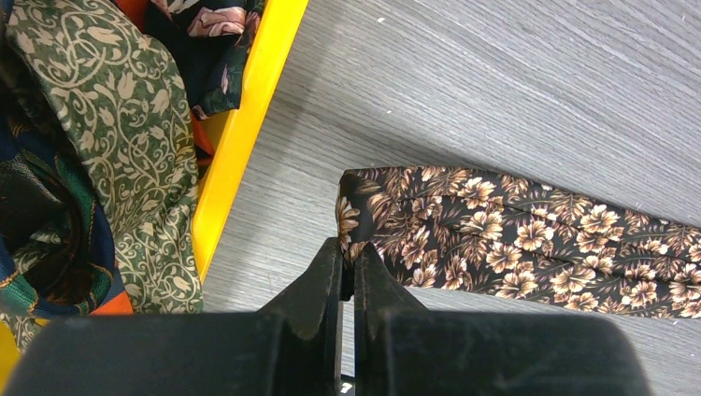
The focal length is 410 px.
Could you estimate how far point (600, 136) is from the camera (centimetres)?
24.1 centimetres.

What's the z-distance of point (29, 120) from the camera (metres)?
0.103 metres.

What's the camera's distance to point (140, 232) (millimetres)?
164 millimetres.

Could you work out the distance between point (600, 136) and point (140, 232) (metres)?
0.253 metres.

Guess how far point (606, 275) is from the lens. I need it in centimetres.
27.5 centimetres.

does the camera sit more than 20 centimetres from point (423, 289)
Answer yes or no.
Yes.

